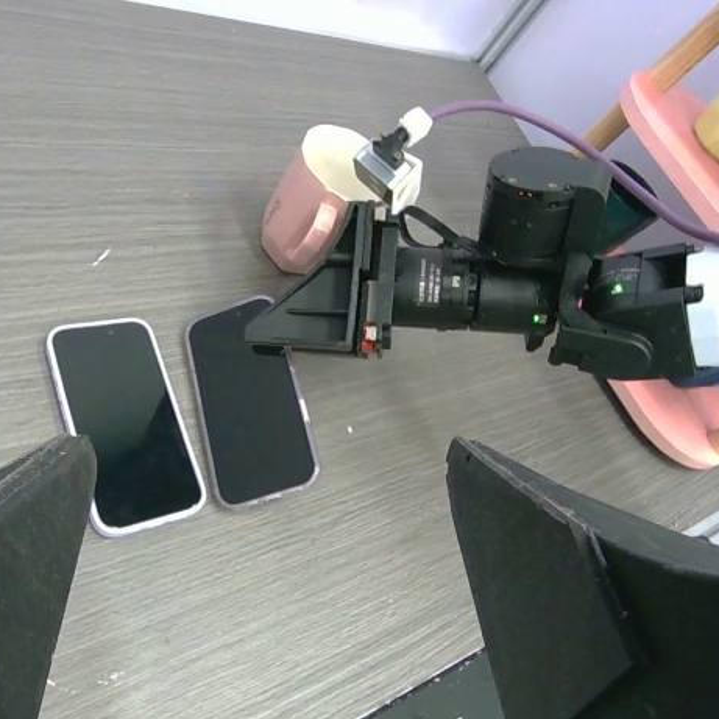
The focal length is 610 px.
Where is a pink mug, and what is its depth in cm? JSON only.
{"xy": [308, 206], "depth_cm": 47.2}
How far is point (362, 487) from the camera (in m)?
0.479
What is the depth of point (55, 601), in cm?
12.3
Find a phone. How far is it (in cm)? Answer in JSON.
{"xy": [106, 367], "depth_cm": 41.9}
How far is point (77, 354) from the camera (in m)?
0.415
